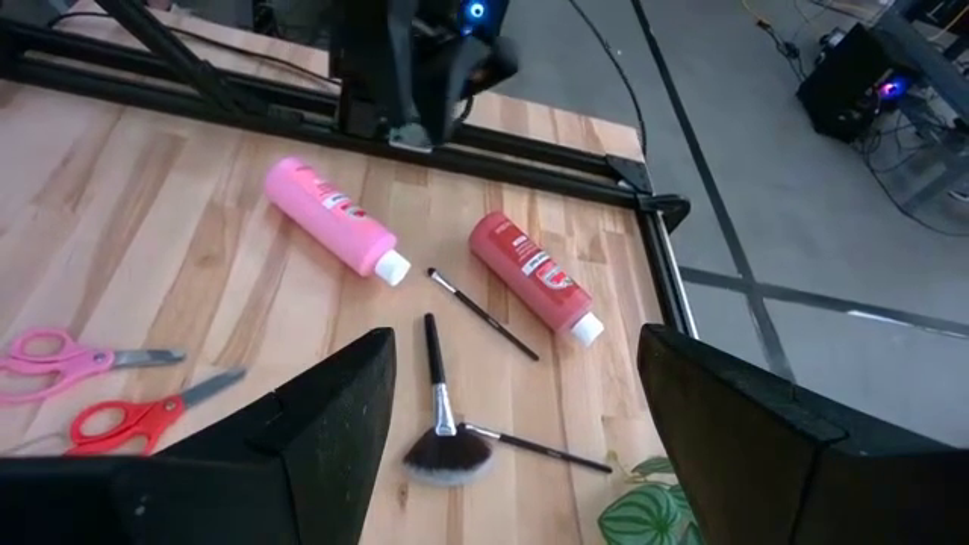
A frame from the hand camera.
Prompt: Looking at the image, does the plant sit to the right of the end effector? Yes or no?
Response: yes

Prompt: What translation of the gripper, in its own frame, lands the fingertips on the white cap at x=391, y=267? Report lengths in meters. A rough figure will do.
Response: left 0.09 m; down 0.10 m; forward 0.33 m

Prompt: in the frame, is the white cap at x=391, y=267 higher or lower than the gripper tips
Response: higher

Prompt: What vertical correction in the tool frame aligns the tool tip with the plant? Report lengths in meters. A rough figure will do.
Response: down 0.23 m

